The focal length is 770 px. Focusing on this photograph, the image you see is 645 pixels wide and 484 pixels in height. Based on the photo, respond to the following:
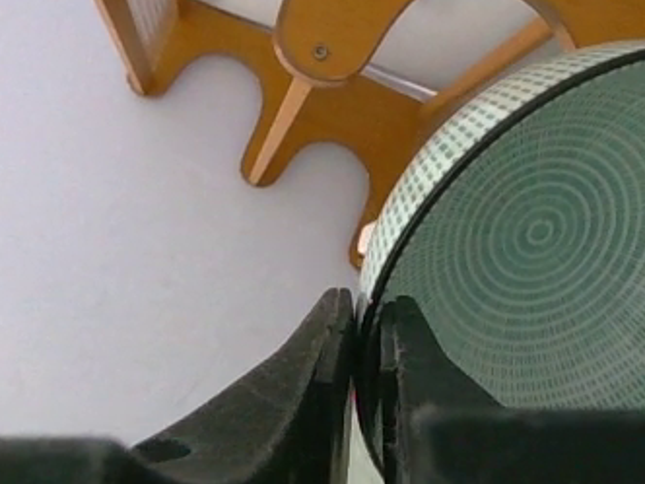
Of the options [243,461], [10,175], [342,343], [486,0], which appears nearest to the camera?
[243,461]

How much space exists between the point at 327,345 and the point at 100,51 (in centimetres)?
73.2

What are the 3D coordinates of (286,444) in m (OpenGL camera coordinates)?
(-0.003, -0.020, -0.076)

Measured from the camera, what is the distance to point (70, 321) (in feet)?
2.565

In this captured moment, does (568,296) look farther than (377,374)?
Yes

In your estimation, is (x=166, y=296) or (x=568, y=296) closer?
(x=568, y=296)

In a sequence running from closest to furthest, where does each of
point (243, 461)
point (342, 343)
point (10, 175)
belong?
point (243, 461) < point (342, 343) < point (10, 175)

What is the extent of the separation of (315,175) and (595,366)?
0.640 metres

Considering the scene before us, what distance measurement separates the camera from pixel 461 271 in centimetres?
16.3

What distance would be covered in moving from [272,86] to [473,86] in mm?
229

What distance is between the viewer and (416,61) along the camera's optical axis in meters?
0.709

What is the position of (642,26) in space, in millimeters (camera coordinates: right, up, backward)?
(142, 96, -323)

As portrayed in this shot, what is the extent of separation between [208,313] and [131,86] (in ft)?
0.787

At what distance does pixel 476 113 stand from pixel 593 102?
0.108 feet

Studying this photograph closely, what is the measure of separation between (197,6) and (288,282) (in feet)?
0.966

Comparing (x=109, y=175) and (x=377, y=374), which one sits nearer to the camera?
(x=377, y=374)

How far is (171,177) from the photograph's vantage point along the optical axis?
791 mm

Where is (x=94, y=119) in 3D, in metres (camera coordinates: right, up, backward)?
(-0.225, 0.122, -0.781)

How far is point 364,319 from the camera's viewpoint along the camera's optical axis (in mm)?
132

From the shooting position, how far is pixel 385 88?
0.796m

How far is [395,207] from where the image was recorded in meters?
0.131

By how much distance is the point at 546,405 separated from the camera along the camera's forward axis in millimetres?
178

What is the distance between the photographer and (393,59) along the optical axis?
2.385 feet
